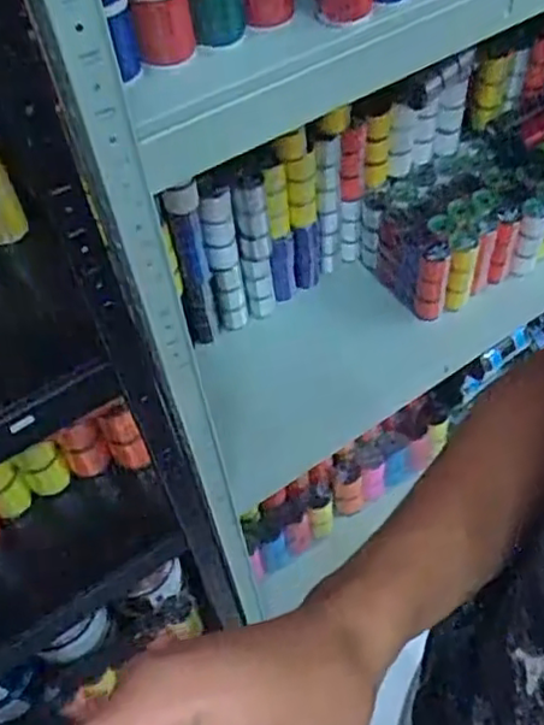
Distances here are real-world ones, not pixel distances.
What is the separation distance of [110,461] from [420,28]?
2.045 feet

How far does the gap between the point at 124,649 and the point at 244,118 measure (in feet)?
3.183

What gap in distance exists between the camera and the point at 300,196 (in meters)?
1.019

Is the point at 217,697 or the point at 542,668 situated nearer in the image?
the point at 217,697

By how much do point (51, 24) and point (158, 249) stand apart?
180 mm

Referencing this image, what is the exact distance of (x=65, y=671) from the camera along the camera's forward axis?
1207 millimetres

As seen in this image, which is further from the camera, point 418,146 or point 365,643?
point 418,146

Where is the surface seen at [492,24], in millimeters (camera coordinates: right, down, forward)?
(197, -298, 661)

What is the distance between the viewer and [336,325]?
1181 mm

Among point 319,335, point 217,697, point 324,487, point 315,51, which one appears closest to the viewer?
point 217,697

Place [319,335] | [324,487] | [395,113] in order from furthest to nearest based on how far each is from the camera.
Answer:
[324,487] → [319,335] → [395,113]

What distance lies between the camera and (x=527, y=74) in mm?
1100

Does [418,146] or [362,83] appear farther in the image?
[418,146]

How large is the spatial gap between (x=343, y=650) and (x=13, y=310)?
0.612 metres

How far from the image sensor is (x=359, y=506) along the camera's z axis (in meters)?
1.399

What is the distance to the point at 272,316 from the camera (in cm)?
112.8

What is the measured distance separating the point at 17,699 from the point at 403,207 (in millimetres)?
976

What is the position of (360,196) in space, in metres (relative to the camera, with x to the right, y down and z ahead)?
(0.130, -0.238, 1.083)

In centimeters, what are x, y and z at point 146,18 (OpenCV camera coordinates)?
(-8.7, -24.2, 55.1)

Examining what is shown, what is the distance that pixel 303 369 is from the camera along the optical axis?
118.0cm

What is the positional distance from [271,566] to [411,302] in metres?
0.562

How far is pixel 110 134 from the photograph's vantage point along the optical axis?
51.6cm

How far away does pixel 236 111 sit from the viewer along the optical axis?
1.847 ft
